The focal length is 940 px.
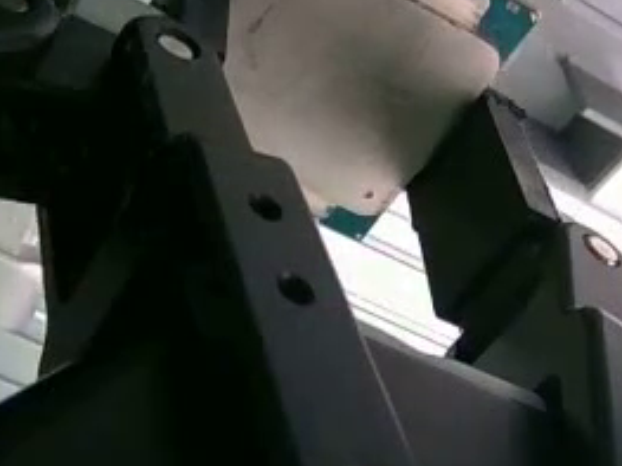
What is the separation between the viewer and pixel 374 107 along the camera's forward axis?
0.149m

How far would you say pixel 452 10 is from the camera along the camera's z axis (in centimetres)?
13.9

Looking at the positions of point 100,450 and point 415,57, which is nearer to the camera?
point 100,450

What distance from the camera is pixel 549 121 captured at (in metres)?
0.434

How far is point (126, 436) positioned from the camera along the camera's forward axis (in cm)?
7.3

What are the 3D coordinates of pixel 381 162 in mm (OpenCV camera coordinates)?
(12, -12, 156)

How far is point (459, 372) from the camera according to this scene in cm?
9.6

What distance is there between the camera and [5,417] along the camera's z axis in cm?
7.0

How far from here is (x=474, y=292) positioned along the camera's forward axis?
13.7cm

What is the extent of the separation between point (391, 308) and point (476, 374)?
0.425 meters

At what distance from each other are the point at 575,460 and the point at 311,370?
3.1 cm

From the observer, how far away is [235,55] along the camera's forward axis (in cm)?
14.3

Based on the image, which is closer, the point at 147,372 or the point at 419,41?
the point at 147,372

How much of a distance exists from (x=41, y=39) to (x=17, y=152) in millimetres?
13

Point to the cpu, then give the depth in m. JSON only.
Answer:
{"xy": [353, 74], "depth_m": 0.145}

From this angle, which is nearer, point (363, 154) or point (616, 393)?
point (616, 393)

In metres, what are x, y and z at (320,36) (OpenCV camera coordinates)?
(0.001, -0.030, 0.141)

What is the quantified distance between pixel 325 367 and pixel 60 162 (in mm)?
48
